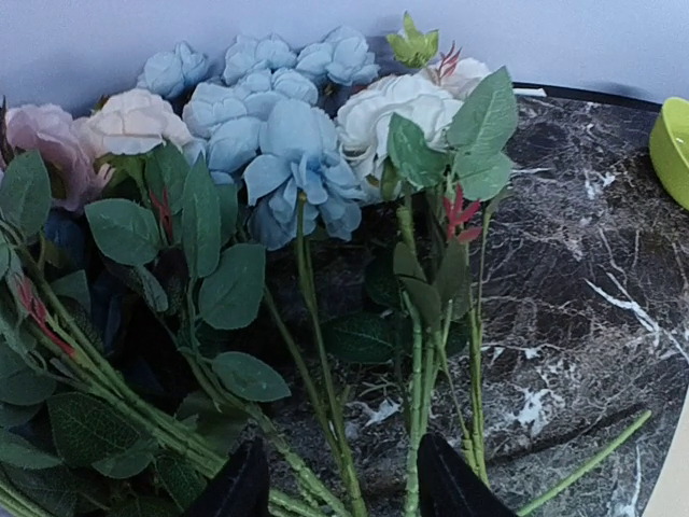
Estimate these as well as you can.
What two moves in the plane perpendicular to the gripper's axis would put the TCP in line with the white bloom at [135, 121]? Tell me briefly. Go 107 millimeters to the left and 86 millimeters up.
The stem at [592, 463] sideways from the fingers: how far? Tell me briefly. Approximately 156 millimeters to the right.
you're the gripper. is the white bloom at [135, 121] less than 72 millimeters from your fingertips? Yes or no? no
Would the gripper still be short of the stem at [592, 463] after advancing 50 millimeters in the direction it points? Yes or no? no
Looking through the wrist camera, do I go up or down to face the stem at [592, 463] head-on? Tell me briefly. In the picture, down.
